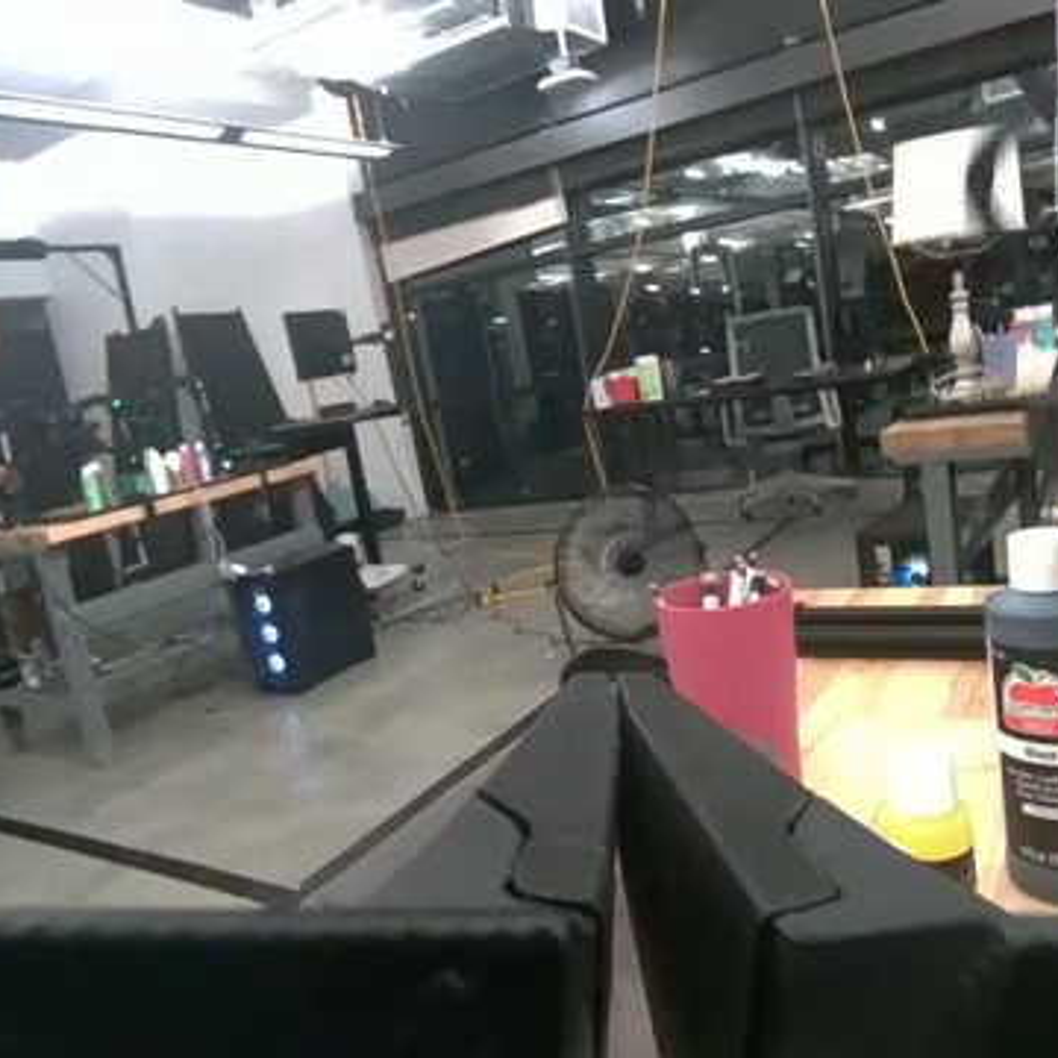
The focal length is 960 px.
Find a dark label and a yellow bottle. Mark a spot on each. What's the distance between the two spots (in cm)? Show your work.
Dark label: at (1041, 680), depth ≈ 39.6 cm
Yellow bottle: at (924, 818), depth ≈ 36.5 cm
Difference in the image plane ≈ 7.9 cm
Depth difference = 39.6 − 36.5 = 3.1 cm
Total distance = √(difference in the image plane² + depth difference²) = √(7.9² + 3.1²) = 8.5 cm
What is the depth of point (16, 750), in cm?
355.2
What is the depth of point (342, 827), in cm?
249.9
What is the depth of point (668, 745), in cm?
8.5
